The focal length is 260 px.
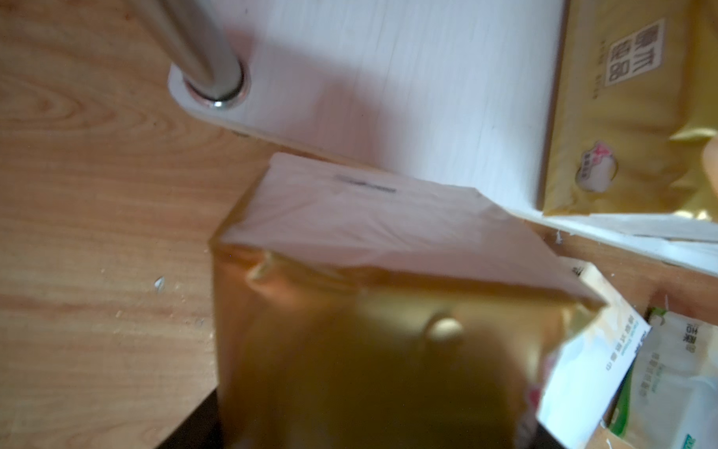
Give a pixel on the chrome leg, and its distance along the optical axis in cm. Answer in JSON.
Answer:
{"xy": [206, 52], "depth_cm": 10.2}

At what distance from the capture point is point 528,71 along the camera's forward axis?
174mm

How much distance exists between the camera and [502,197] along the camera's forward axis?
17.3cm

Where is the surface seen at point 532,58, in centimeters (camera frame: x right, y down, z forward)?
(11.5, -10.3, 17.5)

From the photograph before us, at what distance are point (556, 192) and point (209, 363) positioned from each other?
0.258 m

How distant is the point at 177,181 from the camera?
185 millimetres

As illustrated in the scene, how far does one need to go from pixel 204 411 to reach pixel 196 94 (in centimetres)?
12.7

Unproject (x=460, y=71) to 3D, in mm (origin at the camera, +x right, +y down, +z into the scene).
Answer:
(63, -89, 163)

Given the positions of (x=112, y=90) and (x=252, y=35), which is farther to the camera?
(x=112, y=90)

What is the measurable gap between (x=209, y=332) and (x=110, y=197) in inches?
4.26

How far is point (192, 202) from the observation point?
18.8 cm

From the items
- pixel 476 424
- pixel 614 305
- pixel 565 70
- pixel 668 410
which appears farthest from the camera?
pixel 668 410

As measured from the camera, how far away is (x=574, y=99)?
16.0cm

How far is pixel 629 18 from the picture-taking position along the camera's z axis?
137mm

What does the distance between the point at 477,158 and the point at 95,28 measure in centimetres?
26.1

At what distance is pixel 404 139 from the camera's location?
0.511 feet

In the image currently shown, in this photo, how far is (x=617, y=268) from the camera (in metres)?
0.285

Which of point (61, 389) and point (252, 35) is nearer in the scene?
point (252, 35)
